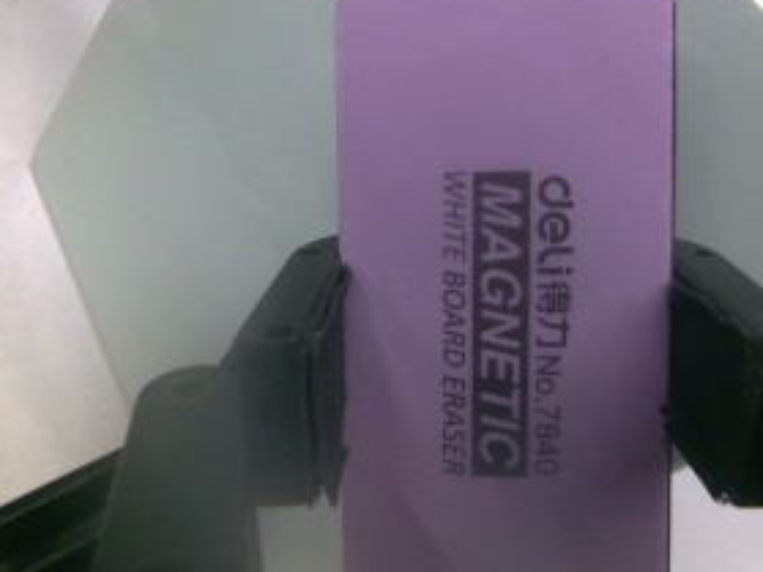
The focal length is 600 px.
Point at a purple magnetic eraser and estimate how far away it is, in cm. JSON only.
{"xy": [504, 47], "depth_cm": 8.1}
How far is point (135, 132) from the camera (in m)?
0.199
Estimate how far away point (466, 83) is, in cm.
8.1
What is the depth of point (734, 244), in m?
0.096
